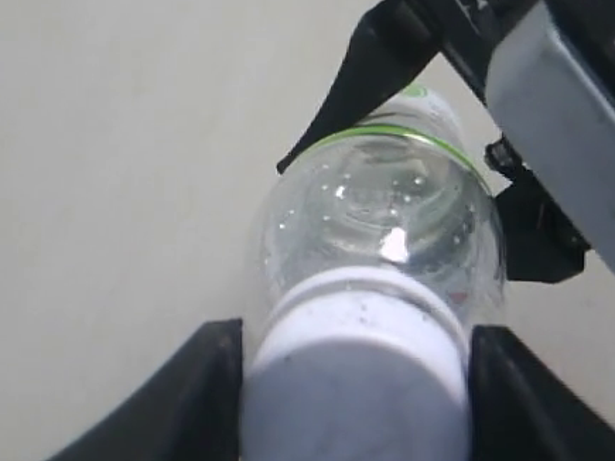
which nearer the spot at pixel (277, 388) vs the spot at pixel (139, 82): the spot at pixel (277, 388)
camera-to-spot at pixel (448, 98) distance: 33.9cm
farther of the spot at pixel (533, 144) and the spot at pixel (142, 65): the spot at pixel (142, 65)
